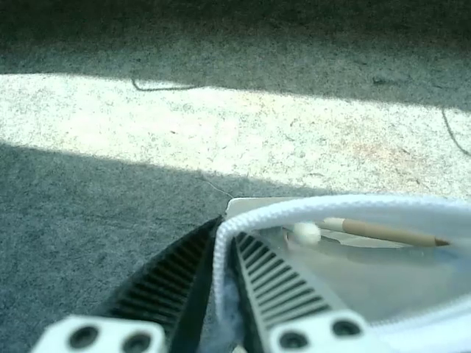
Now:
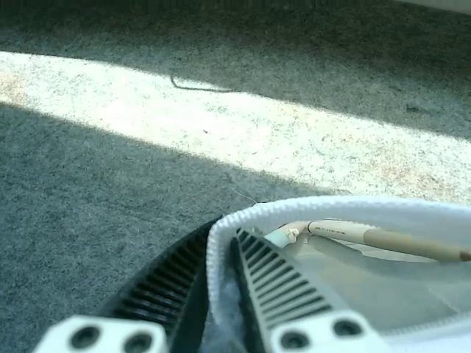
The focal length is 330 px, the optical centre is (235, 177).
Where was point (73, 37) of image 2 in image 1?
[30, 52]
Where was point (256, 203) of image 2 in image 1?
[232, 197]
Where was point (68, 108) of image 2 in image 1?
[33, 125]
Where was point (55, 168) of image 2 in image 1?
[28, 187]
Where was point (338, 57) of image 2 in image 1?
[299, 37]
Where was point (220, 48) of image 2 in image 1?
[178, 43]
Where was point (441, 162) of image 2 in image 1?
[411, 133]
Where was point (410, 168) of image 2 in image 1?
[381, 142]
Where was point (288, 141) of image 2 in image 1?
[256, 131]
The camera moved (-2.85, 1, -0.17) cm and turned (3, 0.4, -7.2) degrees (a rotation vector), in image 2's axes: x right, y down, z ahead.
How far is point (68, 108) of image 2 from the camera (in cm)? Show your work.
Same point in image 1: (33, 125)
Lens distortion: small
Corrected for the turn = (33, 125) rotated by (-3, -0.4, 7.2) degrees = (39, 117)
Parallax in x = 39 - 68 = -29 px
Pixels from centre = 39 - 235 = -196 px
Depth = (focal length * move right - pixels from centre * move ahead) / parallax = (330 * (-2.85) - (-196) * (-0.17)) / (-29) = (-940.5 - 33.32) / (-29) = -973.82 / (-29) = 33.6 cm
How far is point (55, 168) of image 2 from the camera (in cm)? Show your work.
Same point in image 1: (28, 187)
Lens distortion: small
Corrected for the turn = (28, 187) rotated by (-3, -0.4, 7.2) degrees = (24, 178)
Parallax in x = 24 - 55 = -31 px
Pixels from centre = 24 - 235 = -211 px
Depth = (focal length * move right - pixels from centre * move ahead) / parallax = (330 * (-2.85) - (-211) * (-0.17)) / (-31) = (-940.5 - 35.87) / (-31) = -976.37 / (-31) = 31.5 cm
